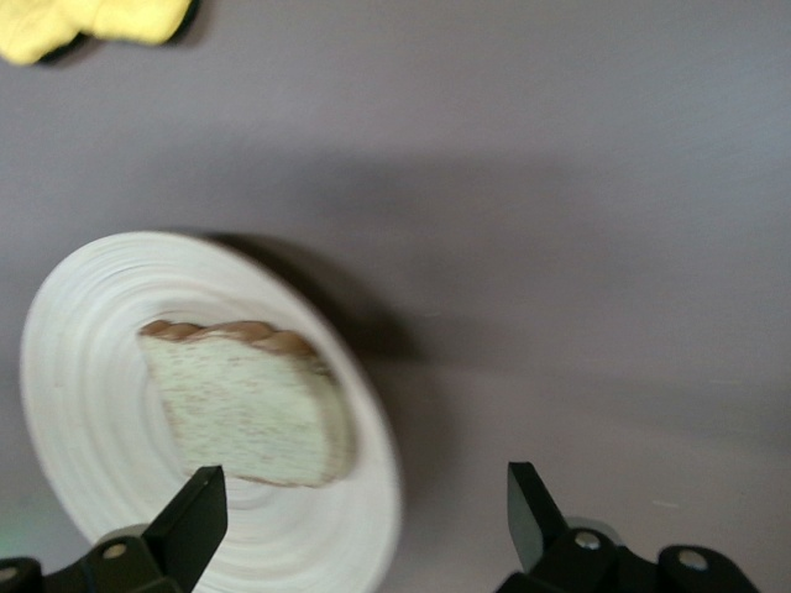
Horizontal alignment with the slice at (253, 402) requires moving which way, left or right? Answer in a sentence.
The slice at (253, 402) is positioned to the gripper's left.
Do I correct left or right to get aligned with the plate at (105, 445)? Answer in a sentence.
To bring the tool in line with the plate, nudge it left.
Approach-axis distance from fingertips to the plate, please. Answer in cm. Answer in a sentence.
The approach-axis offset between the TCP and the plate is 21.0 centimeters.
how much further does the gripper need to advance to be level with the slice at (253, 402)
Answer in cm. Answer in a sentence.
Along the tool axis, the slice at (253, 402) sits beyond the tool tip by 12.8 centimeters.
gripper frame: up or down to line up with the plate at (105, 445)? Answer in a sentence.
In the gripper's own frame, pointing straight at the plate at (105, 445) requires the gripper to move down.
